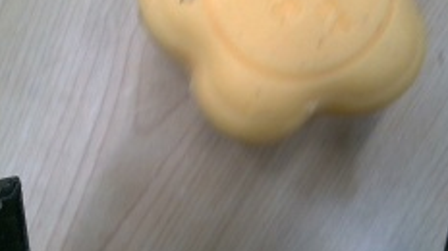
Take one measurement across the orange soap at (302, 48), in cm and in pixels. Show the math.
Real size ≈ 5.5 cm
Opposite edges: (163, 48), (425, 48)
Size in the image = 425 - 163 = 262 px
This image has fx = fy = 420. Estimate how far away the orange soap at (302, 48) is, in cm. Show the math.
Depth = focal length · real size / size in the image = 420 · 5.5 / 262 = 8.8 cm
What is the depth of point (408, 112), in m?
0.117
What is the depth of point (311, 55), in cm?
8.3
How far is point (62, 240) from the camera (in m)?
0.129
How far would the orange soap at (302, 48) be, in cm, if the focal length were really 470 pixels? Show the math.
Depth = focal length · real size / size in the image = 470 · 5.5 / 262 = 9.9 cm
